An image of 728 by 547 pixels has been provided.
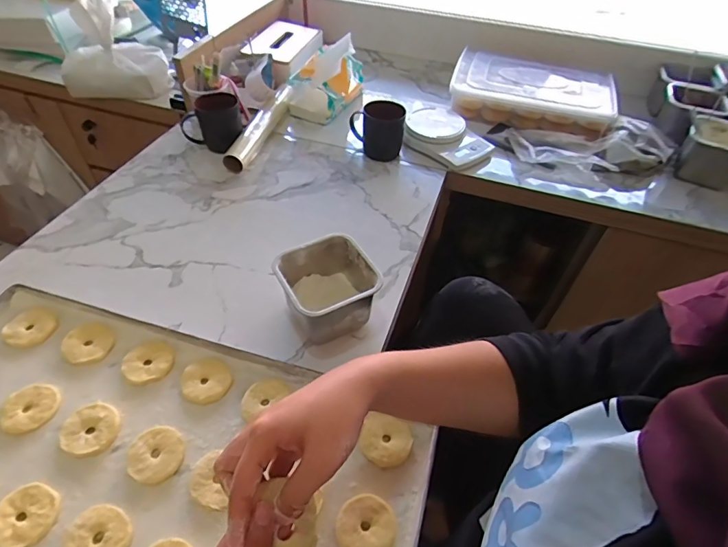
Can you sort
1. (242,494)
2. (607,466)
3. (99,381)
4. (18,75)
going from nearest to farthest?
(607,466) → (242,494) → (99,381) → (18,75)

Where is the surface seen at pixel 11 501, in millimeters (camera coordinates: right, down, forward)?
(-355, 230, 432)

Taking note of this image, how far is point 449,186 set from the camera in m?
0.864

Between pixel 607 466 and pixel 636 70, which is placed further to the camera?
pixel 636 70

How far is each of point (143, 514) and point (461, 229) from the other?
2.755ft

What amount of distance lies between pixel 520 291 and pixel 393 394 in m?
0.817

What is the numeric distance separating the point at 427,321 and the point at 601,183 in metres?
0.505

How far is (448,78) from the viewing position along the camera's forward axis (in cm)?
112.6

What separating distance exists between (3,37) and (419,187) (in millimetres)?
1127

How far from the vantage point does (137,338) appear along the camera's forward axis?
568 mm

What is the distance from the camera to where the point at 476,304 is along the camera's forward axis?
539 millimetres

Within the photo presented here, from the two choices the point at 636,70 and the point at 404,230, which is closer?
the point at 404,230

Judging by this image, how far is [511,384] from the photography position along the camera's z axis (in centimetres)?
36.1

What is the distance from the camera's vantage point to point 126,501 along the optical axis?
442 mm

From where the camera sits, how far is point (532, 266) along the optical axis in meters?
1.018

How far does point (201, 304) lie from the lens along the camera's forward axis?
61.7cm

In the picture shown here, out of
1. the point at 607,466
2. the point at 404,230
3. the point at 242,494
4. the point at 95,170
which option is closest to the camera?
the point at 607,466

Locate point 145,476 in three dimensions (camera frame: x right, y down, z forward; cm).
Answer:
(-23.2, 21.5, 45.5)

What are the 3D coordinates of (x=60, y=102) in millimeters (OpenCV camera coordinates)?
(-779, -438, 1103)

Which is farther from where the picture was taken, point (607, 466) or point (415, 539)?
point (415, 539)

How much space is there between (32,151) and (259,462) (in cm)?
129.5

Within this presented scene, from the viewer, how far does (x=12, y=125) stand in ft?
3.761

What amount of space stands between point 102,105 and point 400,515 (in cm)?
112.5
